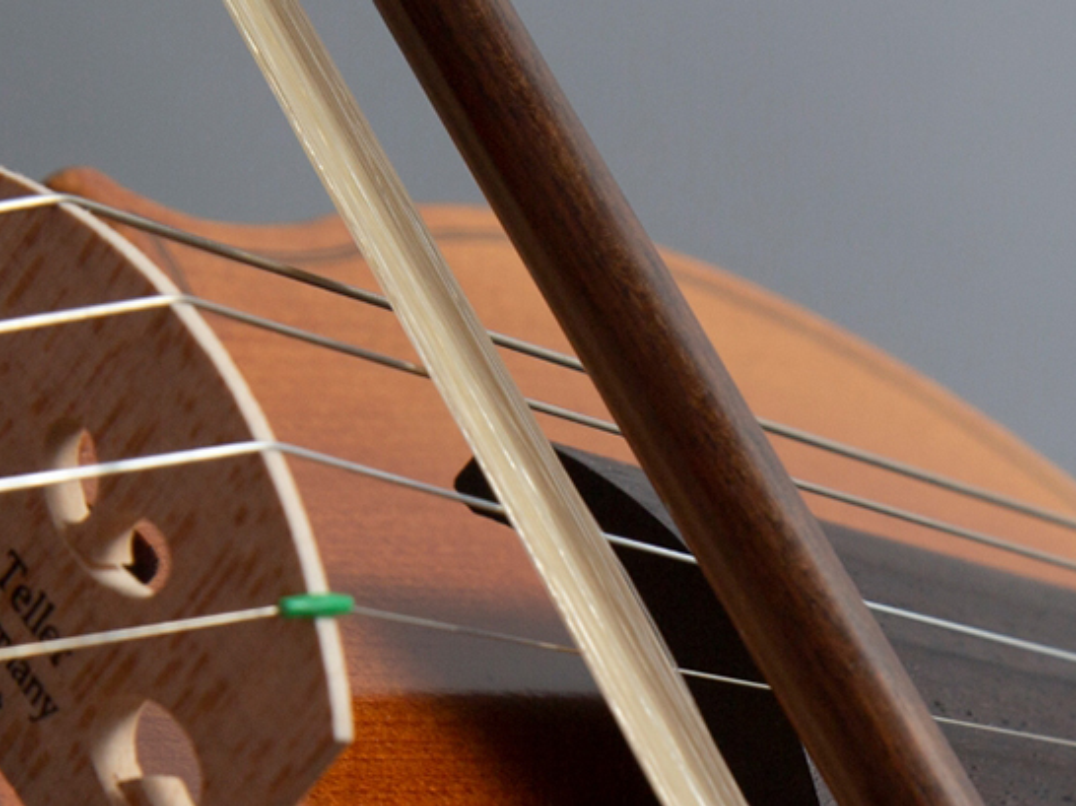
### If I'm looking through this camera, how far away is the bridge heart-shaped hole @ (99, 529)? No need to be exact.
The depth at the bridge heart-shaped hole @ (99, 529) is 15 cm.

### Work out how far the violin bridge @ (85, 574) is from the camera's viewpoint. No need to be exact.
Relative to the camera, the violin bridge @ (85, 574) sits at a depth of 15 cm.

